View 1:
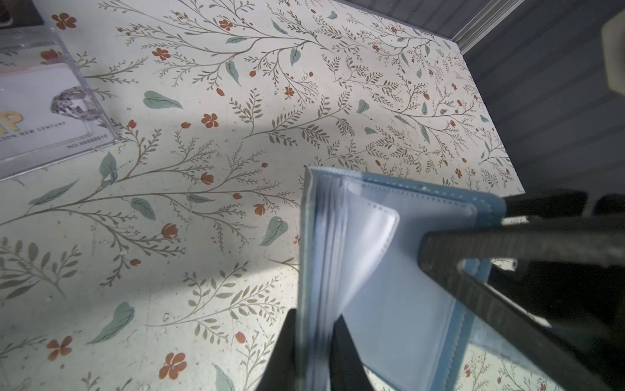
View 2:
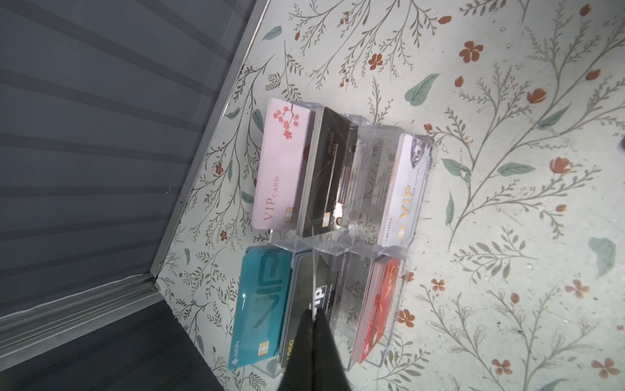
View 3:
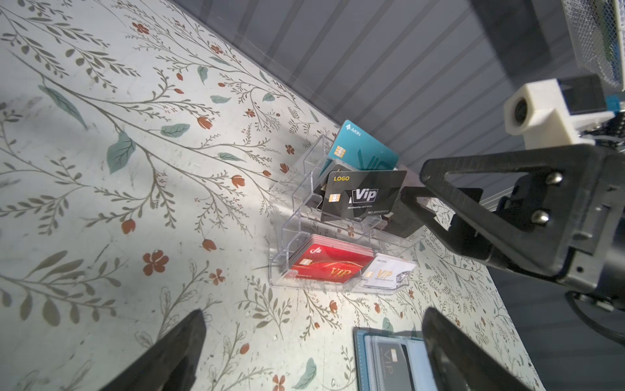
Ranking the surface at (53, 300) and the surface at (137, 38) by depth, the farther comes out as the surface at (137, 38).
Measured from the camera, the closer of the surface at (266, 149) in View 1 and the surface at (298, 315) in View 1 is the surface at (298, 315) in View 1.
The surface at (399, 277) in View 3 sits 30 cm from the camera.
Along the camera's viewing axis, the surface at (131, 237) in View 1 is 17 cm out.
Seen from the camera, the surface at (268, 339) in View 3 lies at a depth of 18 cm.
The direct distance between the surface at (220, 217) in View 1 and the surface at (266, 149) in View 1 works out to 9 cm.
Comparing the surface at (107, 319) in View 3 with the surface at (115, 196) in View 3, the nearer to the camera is the surface at (107, 319) in View 3.
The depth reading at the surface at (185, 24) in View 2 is 27 cm.
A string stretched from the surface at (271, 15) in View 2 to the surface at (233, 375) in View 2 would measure 47 cm.
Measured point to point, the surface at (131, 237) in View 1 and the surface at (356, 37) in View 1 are 42 cm apart.
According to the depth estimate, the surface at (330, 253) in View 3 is 21 cm from the camera.
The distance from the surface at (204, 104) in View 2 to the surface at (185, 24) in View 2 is 10 cm.
